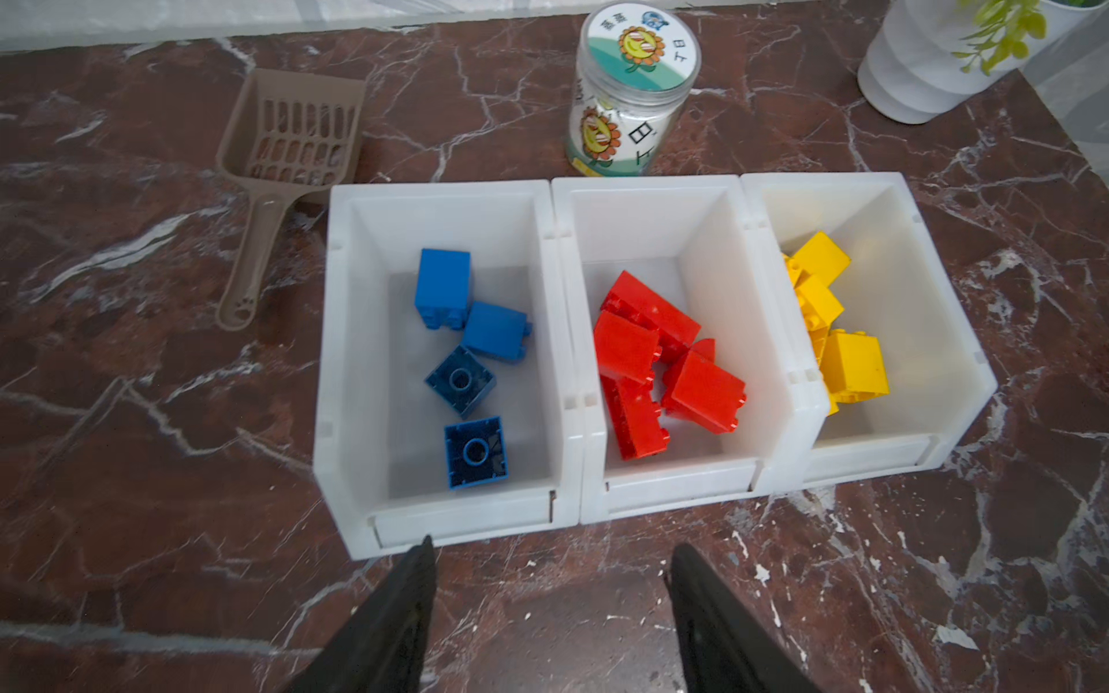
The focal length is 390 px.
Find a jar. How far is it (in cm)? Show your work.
Position in the image: (637, 47)
Opposite edges: (575, 84), (686, 98)
Apparent size = √((686 − 575)² + (98 − 84)²) = 112 px
Real size ≈ 7.7 cm
Distance = focal length × real size ÷ apparent size = 390 × 7.7 ÷ 112 = 26.8 cm
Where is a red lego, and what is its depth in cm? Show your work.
Position in the image: (629, 350)
Opposite edges: (616, 379), (633, 322)
Apparent size = √((633 − 616)² + (379 − 322)²) = 59 px
Real size ≈ 3.4 cm
Distance = focal length × real size ÷ apparent size = 390 × 3.4 ÷ 59 = 22.5 cm
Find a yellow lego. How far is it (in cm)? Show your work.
Position in the image: (822, 258)
Opposite edges: (806, 243), (838, 276)
Apparent size = √((838 − 806)² + (276 − 243)²) = 46 px
Real size ≈ 3.2 cm
Distance = focal length × real size ÷ apparent size = 390 × 3.2 ÷ 46 = 27.1 cm
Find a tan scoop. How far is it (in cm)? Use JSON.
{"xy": [290, 142], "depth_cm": 30.8}
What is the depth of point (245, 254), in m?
0.26
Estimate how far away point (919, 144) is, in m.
0.39
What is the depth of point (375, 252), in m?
0.25
